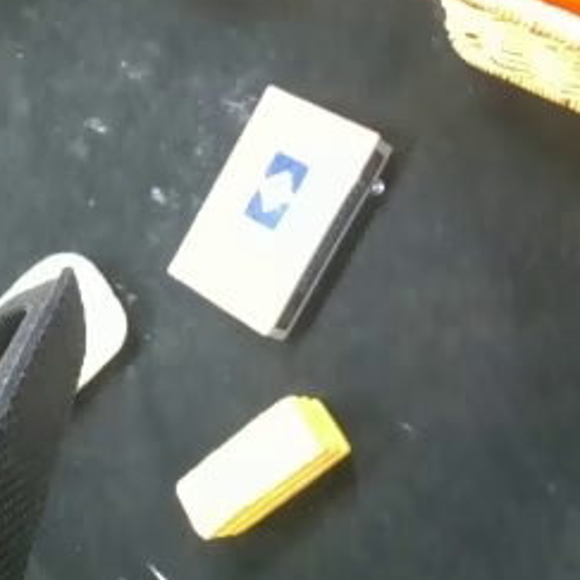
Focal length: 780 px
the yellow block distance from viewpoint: 311 millimetres.
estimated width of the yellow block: 34 millimetres.
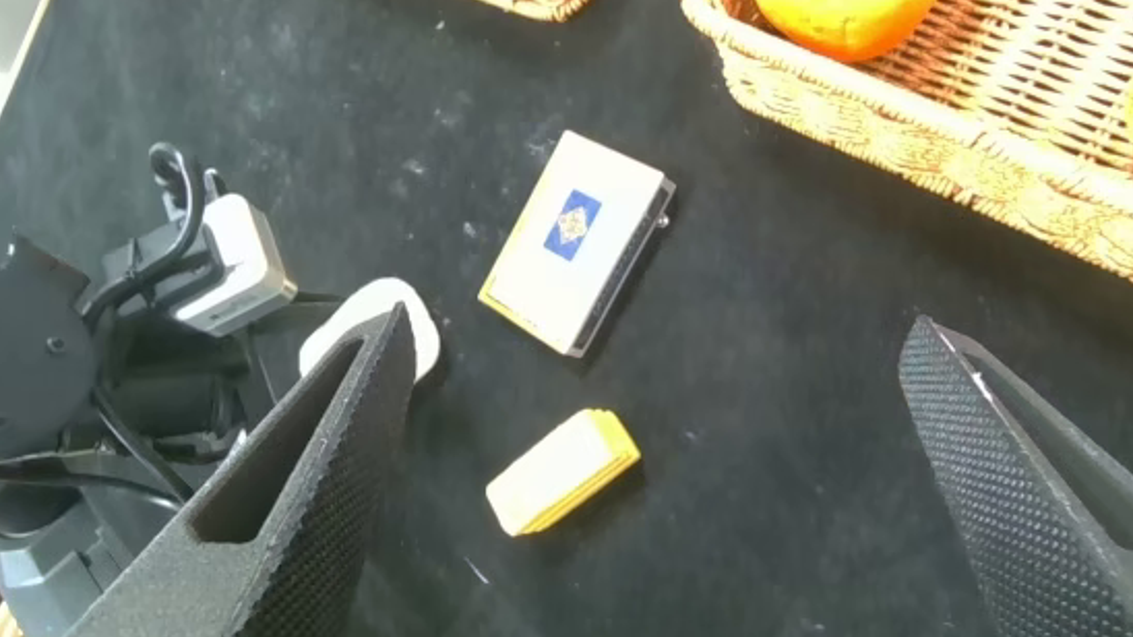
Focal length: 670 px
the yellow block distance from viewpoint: 303 millimetres.
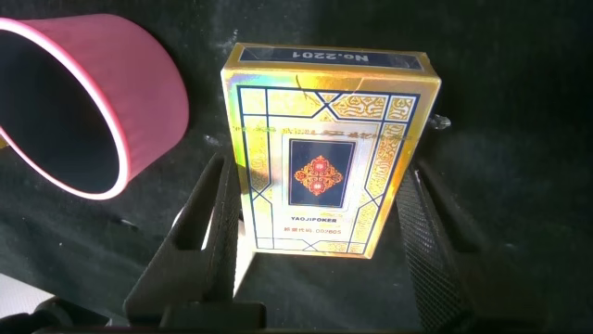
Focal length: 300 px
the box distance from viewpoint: 109 millimetres.
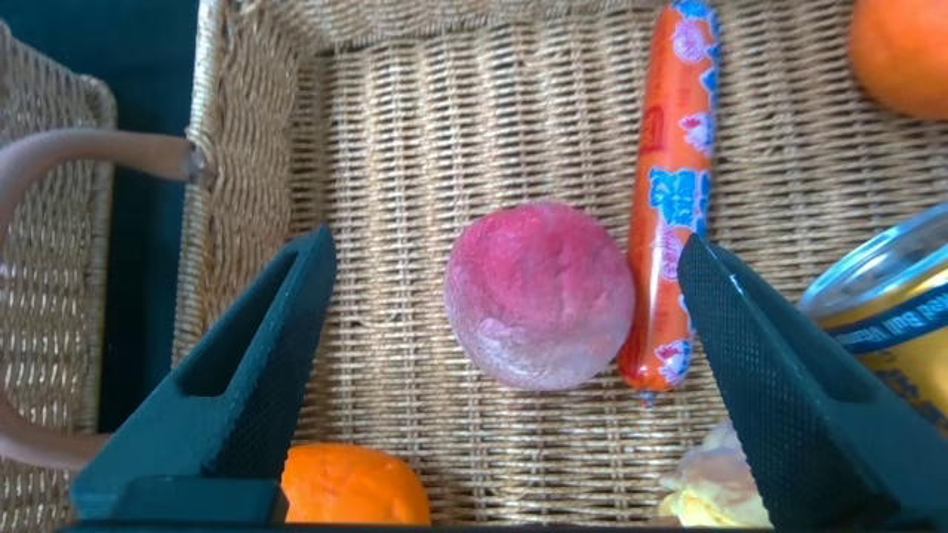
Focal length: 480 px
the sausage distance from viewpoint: 189 millimetres.
